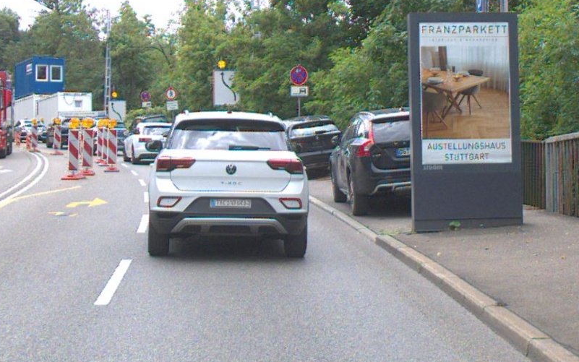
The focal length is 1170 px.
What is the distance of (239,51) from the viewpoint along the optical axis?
53776 mm

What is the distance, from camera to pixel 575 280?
32.8 ft

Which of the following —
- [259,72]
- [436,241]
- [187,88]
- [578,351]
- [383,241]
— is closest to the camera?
[578,351]

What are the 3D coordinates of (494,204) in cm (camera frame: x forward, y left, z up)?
(1469, -257, -28)

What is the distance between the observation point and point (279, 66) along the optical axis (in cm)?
4413

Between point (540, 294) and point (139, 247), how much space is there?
18.5 ft

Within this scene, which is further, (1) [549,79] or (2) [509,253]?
(1) [549,79]

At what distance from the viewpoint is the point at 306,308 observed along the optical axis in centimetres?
949

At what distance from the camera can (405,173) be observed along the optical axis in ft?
57.0

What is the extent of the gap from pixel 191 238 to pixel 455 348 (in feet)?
17.5

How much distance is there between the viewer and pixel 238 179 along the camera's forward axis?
12.0 metres

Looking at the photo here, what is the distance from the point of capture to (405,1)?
3278 centimetres

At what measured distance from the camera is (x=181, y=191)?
12.0m

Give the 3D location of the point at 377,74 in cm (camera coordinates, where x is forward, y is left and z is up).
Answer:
(3364, -256, 292)

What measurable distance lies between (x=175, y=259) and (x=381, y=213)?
5.93 metres

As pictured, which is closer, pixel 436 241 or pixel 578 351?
pixel 578 351

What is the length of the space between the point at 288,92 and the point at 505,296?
34077 millimetres

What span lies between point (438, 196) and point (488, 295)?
5243mm

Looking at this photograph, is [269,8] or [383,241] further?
[269,8]

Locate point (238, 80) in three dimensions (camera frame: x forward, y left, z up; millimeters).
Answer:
(54159, 2346, 4456)

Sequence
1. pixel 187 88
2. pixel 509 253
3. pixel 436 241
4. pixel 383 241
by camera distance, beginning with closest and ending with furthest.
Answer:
1. pixel 509 253
2. pixel 436 241
3. pixel 383 241
4. pixel 187 88

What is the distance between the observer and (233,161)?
474 inches

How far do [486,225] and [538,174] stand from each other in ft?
10.5
